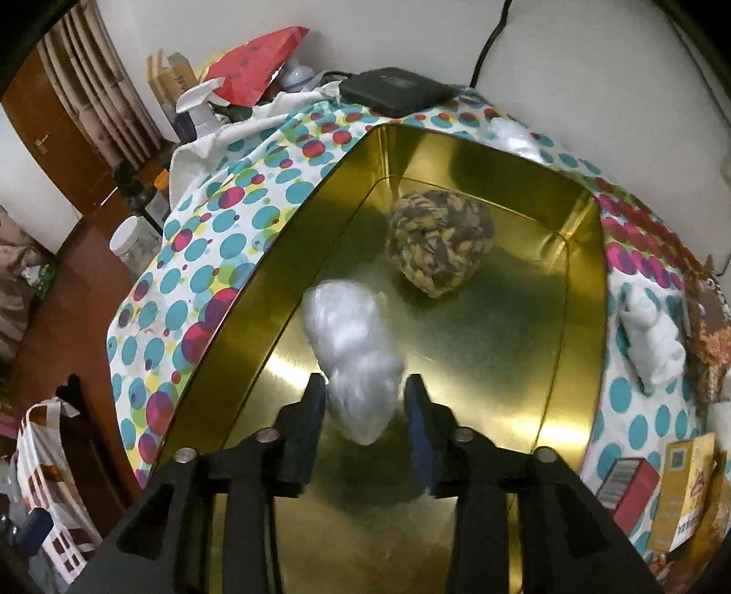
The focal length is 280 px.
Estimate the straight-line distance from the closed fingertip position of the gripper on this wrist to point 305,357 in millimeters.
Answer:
40

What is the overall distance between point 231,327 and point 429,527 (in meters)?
0.135

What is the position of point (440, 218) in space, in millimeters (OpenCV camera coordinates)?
(34, -42, 119)

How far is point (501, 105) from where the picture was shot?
24.3 cm

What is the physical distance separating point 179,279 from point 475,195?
0.782 feet

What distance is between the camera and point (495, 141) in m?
0.188

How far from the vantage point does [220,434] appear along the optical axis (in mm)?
127

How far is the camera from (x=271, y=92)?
1.059 feet

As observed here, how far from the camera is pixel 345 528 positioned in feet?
0.363

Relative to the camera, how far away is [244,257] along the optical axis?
191 millimetres

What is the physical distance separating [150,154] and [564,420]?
108.84 inches

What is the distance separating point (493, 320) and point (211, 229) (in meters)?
0.227

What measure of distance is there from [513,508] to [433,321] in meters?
0.113

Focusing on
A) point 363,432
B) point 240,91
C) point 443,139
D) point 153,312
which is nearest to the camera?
point 363,432

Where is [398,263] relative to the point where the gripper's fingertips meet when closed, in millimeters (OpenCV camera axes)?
(16, -60, 5)

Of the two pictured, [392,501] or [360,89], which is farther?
[360,89]

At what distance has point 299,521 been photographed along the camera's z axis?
0.372 ft

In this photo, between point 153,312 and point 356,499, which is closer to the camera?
point 356,499

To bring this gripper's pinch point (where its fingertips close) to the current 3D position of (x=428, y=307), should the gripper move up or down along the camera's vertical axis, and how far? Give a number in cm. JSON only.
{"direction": "up", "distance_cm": 3.8}

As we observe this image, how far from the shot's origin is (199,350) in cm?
16.3

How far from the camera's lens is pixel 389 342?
0.376 feet

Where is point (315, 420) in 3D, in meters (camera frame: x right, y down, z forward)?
(-0.016, 0.036, 0.086)

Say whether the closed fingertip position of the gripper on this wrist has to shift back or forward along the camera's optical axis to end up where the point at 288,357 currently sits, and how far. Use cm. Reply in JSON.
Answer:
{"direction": "forward", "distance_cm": 2.2}

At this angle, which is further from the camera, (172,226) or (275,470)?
(172,226)

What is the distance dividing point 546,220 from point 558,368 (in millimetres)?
106

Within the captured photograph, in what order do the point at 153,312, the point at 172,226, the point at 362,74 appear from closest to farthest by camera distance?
the point at 153,312, the point at 172,226, the point at 362,74

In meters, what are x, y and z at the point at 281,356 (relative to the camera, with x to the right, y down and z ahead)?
(-0.046, 0.025, 0.151)
